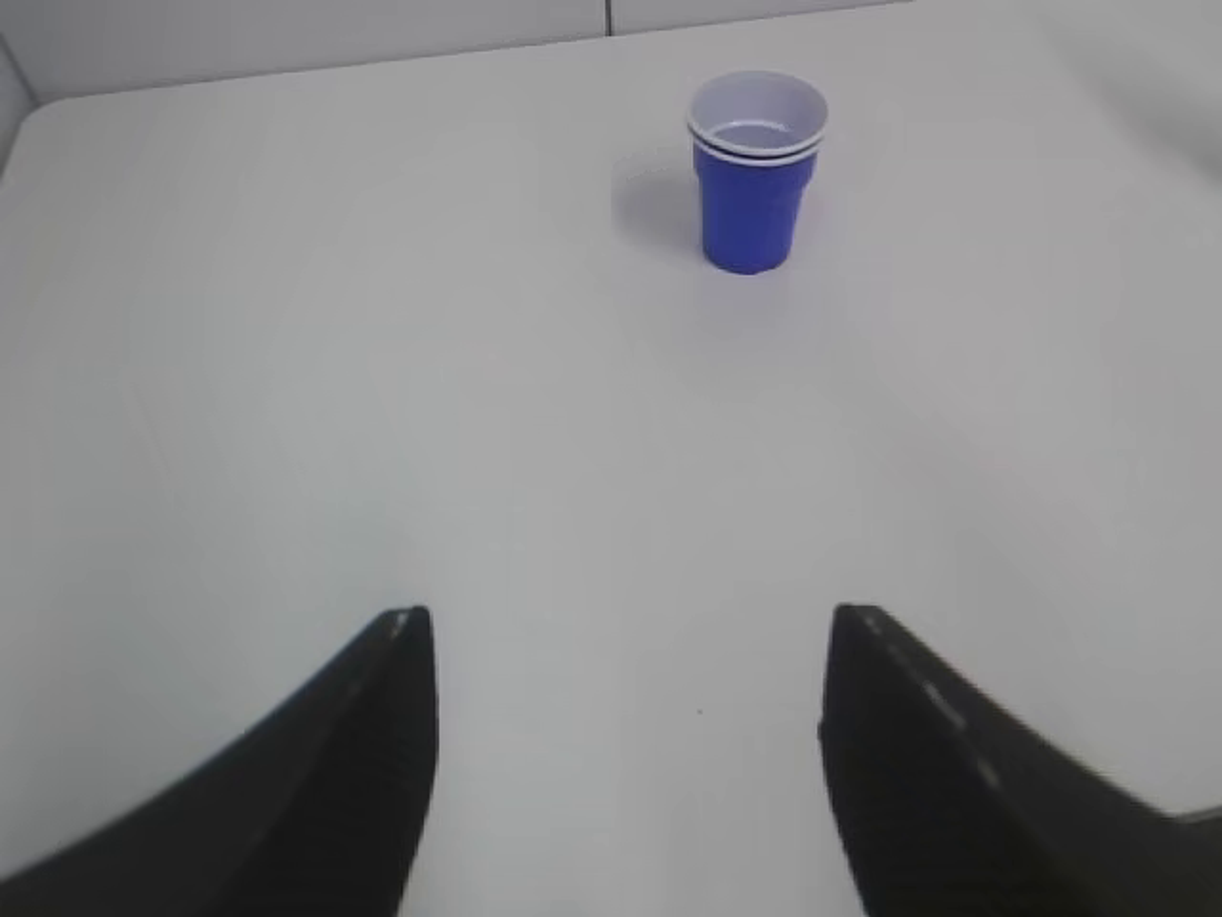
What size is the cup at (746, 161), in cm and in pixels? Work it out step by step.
Actual size ≈ 10.3 cm
Opposite edges: (718, 266), (770, 74)
Size in pixels = √((770 − 718)² + (266 − 74)²) = 199 px
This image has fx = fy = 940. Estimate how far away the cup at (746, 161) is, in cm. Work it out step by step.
Depth = focal length × actual size / size in pixels = 940 × 10.3 / 199 = 48.7 cm
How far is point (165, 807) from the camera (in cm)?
7.5
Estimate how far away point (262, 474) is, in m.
0.44
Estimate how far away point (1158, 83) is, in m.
0.63
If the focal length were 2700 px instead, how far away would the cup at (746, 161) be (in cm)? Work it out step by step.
Depth = focal length × actual size / size in pixels = 2700 × 10.3 / 199 = 139.7 cm
